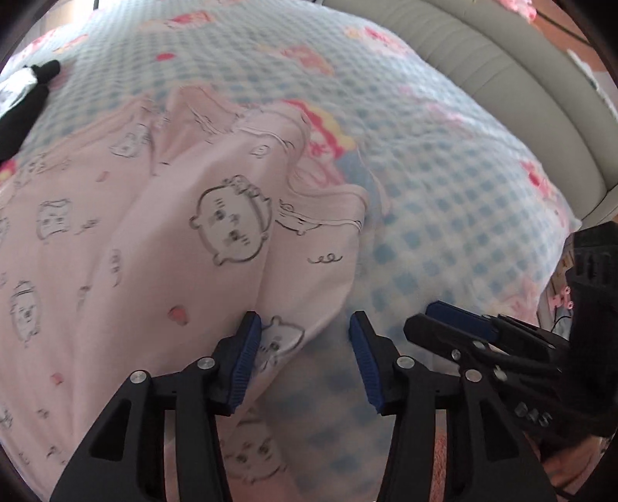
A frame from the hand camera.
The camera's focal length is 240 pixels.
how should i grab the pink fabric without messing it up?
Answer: pinch a fold of it gently and lift slowly so it doesn't snag or stretch.
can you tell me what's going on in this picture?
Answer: a gripper's black and blue fingers are over pink fabric printed with cartoon faces, lying on a blue and white checked cloth, with another black gripper or arm on the right.
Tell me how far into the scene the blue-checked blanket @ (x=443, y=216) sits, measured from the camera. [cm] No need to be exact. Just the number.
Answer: 22
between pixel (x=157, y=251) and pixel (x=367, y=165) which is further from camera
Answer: pixel (x=367, y=165)
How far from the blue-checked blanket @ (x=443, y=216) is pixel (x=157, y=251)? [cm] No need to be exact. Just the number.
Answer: 25
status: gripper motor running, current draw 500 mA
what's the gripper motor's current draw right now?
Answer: it's drawing 500 mA.
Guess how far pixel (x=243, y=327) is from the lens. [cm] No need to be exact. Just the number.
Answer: 10
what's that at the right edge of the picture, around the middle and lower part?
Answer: it's a black robotic gripper or arm with some dark blue parts and visible screws.
